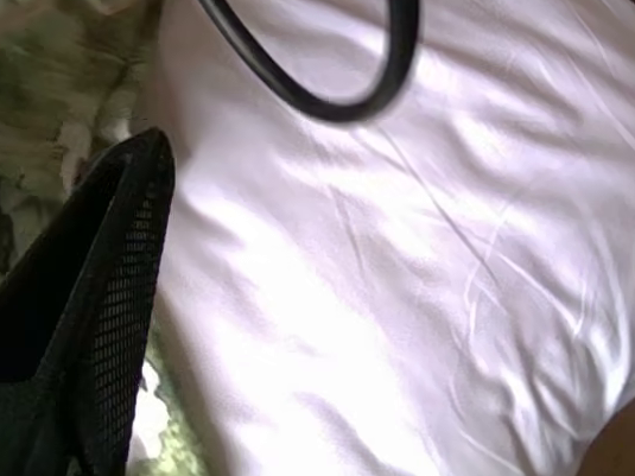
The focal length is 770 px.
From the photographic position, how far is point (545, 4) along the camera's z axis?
1.409 feet

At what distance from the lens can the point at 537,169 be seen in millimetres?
400

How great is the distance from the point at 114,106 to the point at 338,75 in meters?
0.11

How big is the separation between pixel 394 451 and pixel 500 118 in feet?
0.59

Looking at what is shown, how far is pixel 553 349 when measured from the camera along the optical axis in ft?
1.22

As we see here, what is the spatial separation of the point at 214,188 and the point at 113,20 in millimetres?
89

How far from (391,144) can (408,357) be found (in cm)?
10.6

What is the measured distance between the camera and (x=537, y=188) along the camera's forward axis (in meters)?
0.40

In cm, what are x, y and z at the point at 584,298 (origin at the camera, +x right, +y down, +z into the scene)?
(13.1, 3.0, 37.9)

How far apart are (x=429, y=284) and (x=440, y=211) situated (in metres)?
0.04

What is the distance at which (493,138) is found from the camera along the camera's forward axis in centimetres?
40.2

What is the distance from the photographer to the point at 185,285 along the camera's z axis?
1.132 ft

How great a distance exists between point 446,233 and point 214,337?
0.409 ft

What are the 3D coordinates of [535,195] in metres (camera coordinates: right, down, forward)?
(0.112, -0.022, 0.396)

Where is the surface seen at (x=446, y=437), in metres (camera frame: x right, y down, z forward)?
(0.059, 0.091, 0.361)

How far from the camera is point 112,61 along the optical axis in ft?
1.16

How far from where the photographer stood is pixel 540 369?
1.214ft

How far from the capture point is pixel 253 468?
1.092 ft
